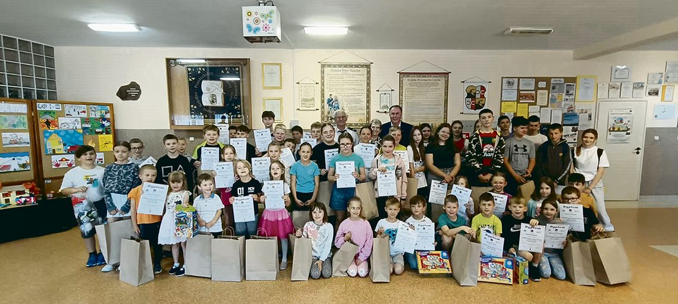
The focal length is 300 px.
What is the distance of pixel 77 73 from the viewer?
16.5 ft

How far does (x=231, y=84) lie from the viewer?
16.7 feet

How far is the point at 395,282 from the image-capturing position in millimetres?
2734

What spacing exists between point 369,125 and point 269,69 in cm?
234

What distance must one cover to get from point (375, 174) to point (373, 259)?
86 cm

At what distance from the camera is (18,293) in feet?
8.57

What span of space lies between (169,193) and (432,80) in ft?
14.1

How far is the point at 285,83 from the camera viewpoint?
17.0 ft

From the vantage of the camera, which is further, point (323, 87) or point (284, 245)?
point (323, 87)

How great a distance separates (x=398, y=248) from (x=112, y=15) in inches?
164

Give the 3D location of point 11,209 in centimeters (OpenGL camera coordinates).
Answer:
(-419, -73, -383)

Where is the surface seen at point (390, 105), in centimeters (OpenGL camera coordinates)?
(90, 82, -523)

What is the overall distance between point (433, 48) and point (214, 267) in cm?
459

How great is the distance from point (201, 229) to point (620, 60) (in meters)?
7.03

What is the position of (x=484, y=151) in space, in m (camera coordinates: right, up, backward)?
(1.70, 0.01, -3.49)

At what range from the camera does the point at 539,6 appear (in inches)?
127

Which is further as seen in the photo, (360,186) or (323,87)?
(323,87)

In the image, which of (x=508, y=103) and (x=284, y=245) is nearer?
(x=284, y=245)

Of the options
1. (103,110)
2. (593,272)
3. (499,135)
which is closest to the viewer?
(593,272)

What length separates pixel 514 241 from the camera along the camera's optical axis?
9.45ft

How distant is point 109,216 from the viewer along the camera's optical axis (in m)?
3.06

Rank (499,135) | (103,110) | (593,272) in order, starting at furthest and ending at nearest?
(103,110)
(499,135)
(593,272)

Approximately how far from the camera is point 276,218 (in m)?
2.96
